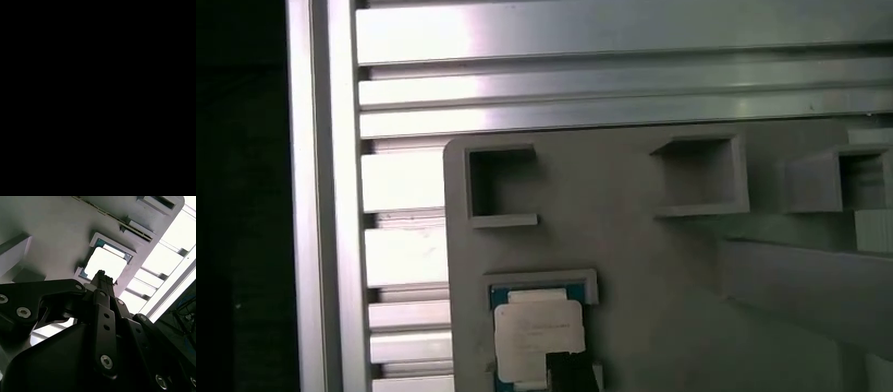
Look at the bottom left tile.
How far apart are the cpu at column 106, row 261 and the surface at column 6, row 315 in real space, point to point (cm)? Roughly 14.9cm.
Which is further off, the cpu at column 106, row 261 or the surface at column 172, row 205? It would be the cpu at column 106, row 261.
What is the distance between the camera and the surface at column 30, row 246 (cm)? 20.2cm.
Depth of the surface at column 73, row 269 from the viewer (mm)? 219mm.
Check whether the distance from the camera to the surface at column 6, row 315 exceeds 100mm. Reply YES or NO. NO
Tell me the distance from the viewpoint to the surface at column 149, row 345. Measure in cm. Somewhere near 8.6cm.
